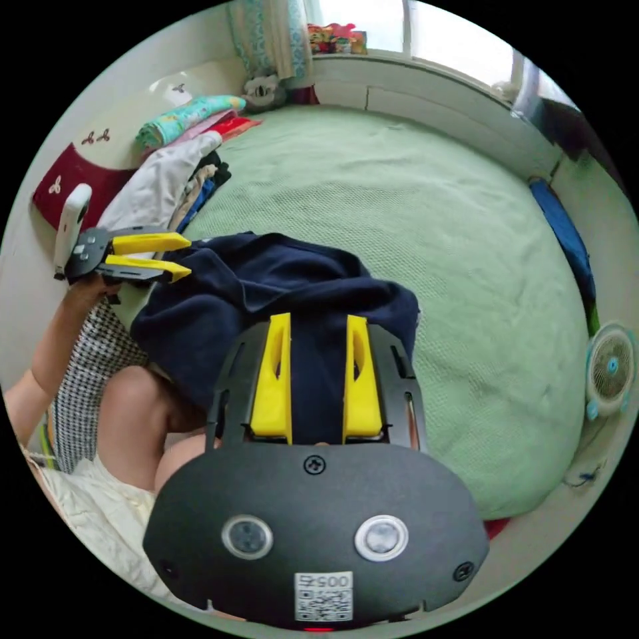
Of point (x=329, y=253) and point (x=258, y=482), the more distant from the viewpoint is point (x=329, y=253).
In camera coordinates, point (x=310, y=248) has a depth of 28.6 cm.
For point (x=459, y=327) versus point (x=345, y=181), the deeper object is point (x=345, y=181).
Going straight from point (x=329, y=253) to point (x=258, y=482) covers 28.4 cm.
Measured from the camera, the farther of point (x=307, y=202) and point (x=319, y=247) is point (x=307, y=202).
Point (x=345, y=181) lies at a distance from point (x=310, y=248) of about 24.6 cm.
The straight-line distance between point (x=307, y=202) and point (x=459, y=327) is 37.6 cm.
